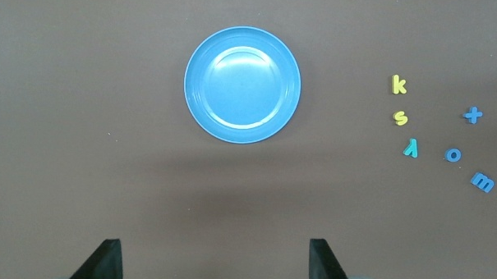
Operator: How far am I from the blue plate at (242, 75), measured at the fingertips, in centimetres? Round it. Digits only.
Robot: 42
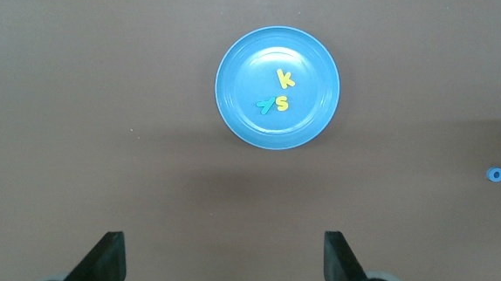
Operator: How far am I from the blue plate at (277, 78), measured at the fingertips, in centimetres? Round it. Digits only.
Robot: 41
